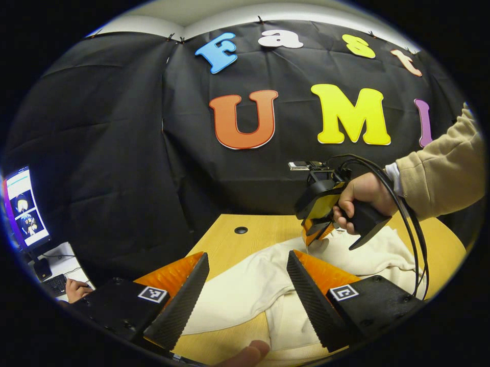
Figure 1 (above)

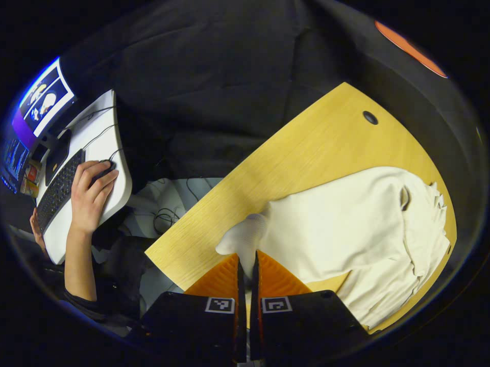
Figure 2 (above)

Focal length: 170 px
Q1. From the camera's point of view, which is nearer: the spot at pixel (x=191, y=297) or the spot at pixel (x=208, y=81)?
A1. the spot at pixel (x=191, y=297)

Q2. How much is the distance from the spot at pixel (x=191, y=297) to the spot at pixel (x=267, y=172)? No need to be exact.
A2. about 238mm

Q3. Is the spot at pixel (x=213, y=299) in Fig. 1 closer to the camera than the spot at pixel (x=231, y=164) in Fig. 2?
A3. yes

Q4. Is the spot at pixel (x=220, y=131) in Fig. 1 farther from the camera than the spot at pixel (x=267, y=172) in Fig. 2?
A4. yes

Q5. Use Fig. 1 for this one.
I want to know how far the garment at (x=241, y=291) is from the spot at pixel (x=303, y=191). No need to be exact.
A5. about 493mm

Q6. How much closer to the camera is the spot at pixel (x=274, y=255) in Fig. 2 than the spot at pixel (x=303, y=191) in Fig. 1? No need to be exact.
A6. 432mm

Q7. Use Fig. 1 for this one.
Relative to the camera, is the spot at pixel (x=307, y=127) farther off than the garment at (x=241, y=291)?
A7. yes

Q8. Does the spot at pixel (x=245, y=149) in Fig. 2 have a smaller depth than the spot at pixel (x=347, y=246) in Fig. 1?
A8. no

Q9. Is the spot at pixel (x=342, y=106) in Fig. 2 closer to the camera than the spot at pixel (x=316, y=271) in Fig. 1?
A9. no

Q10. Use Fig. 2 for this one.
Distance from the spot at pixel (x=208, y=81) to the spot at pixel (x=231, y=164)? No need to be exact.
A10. about 671mm

